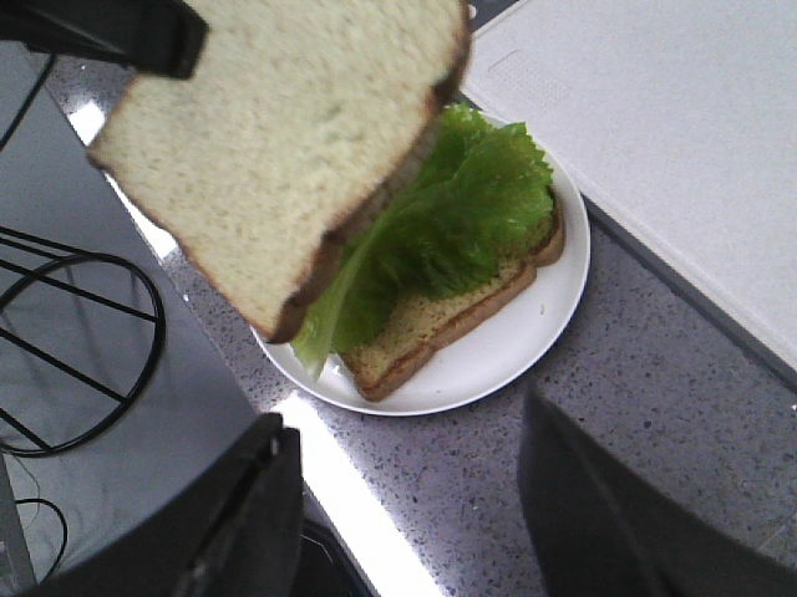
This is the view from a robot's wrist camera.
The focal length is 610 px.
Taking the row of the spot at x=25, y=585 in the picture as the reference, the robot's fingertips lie above it.
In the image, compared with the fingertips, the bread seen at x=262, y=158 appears higher.
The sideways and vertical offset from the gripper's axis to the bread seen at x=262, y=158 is 0.05 meters to the left and 0.04 meters up.
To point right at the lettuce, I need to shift 0.04 meters to the right and 0.00 meters up.
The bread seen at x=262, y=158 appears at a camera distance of 0.21 meters.
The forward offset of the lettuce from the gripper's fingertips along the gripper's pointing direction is 0.20 meters.
